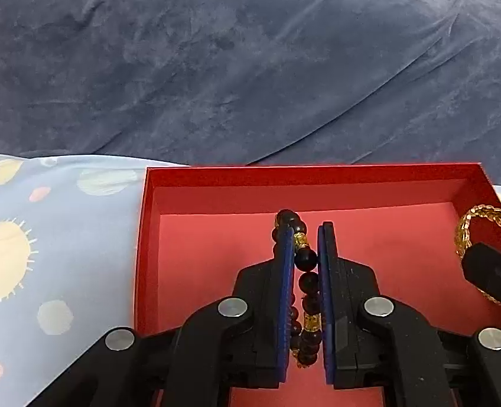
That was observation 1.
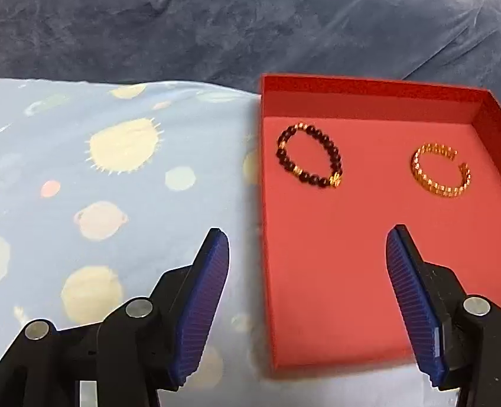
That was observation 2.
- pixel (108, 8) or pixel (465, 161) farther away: Pixel (108, 8).
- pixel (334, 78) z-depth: 30.7 cm.
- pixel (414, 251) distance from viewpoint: 9.9 cm.
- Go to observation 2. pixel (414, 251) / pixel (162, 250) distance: 19.3 cm.
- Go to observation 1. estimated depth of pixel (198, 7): 55.7 cm.
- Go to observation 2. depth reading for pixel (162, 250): 25.6 cm.
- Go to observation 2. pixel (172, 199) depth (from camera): 28.3 cm.
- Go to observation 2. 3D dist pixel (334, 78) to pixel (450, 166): 14.0 cm.
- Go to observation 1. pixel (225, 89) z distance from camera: 65.0 cm.
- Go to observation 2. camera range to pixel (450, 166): 30.9 cm.
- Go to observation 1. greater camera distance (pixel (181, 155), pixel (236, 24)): Pixel (181, 155).
